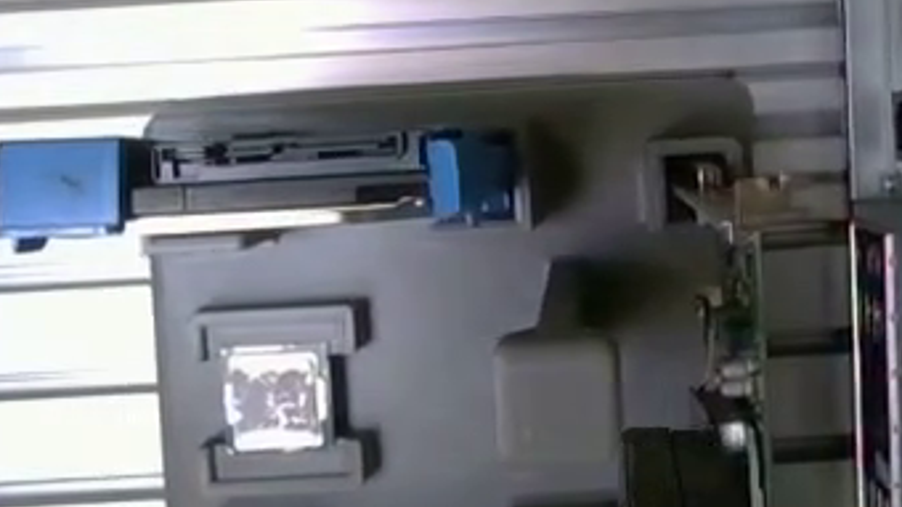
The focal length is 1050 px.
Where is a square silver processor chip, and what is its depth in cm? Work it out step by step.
Pixel: (274, 386)
Endpoints: (227, 401), (330, 397)
Size in pixels = sqrt((330 - 227)^2 + (401 - 397)^2) = 103 px
Actual size: about 3.6 cm
Depth = focal length * actual size / size in pixels = 1050 * 3.6 / 103 = 36.7 cm
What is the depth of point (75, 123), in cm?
37.9
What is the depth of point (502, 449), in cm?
23.9
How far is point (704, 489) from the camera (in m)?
0.137
